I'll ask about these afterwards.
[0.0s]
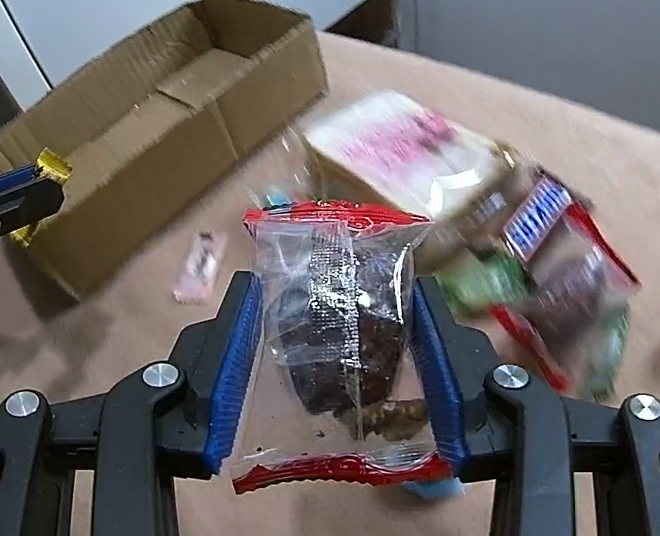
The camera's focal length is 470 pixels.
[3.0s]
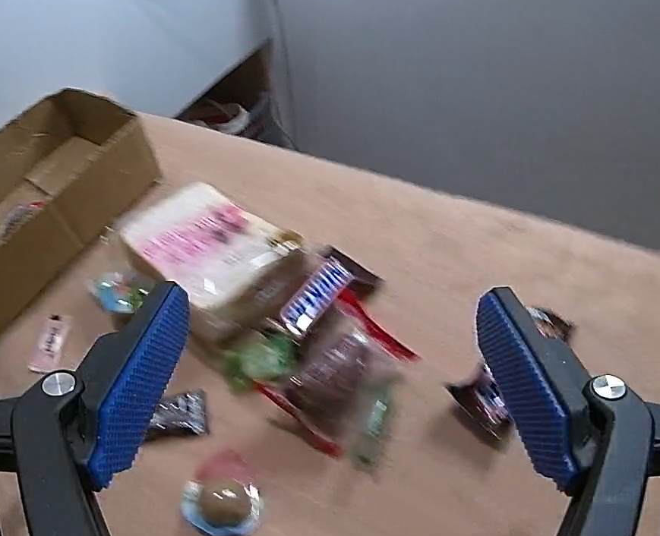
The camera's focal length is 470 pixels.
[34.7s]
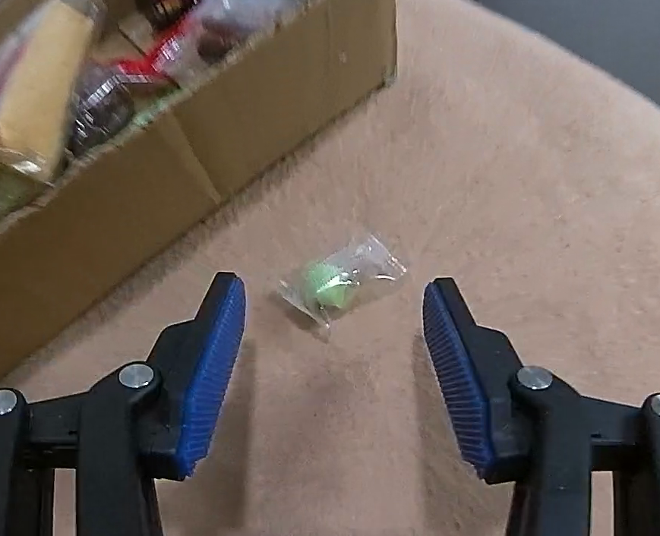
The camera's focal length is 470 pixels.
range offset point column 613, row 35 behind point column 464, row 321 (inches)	16
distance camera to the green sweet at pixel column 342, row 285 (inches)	6
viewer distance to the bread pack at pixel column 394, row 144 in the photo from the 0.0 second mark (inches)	10
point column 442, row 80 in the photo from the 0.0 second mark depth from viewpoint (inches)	13
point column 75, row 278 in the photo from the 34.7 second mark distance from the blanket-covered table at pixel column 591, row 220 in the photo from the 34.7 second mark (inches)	7
